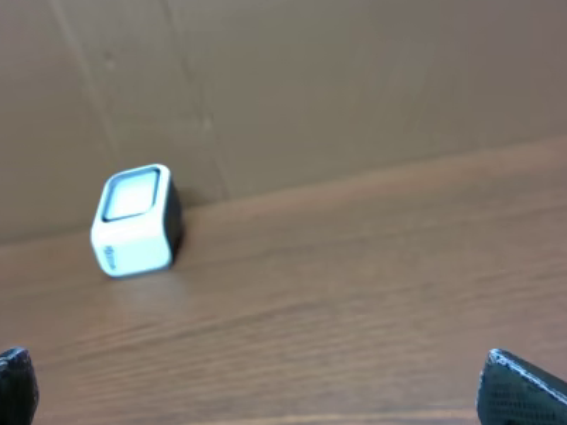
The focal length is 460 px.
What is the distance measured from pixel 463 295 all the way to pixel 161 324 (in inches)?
10.72

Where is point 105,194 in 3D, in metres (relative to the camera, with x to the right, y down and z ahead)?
(-0.226, -0.024, 0.569)

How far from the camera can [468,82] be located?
567 millimetres

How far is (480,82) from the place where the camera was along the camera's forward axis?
1.857ft

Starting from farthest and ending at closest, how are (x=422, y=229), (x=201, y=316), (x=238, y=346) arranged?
(x=422, y=229) → (x=201, y=316) → (x=238, y=346)

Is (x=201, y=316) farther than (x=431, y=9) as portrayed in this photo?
No

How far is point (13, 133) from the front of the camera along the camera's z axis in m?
0.654

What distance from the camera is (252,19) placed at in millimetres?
554

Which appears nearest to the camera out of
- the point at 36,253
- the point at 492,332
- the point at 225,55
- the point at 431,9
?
the point at 492,332

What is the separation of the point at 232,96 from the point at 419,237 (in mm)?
301

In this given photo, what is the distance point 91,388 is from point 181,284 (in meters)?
0.143

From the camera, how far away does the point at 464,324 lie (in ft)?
1.155

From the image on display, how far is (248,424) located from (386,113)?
16.48 inches

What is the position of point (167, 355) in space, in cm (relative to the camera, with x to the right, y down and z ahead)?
(-10.2, 12.5, 39.9)

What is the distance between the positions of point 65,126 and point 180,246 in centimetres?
25.7

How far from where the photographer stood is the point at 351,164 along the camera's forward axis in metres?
0.629

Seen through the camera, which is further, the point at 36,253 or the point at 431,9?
the point at 36,253

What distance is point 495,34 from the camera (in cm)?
54.1

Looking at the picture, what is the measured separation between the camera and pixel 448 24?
53.9cm

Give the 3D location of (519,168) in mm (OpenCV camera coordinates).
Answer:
(267, -50, 535)

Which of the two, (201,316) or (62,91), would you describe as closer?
(201,316)

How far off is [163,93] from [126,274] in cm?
24.6

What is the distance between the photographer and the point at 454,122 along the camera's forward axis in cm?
59.0
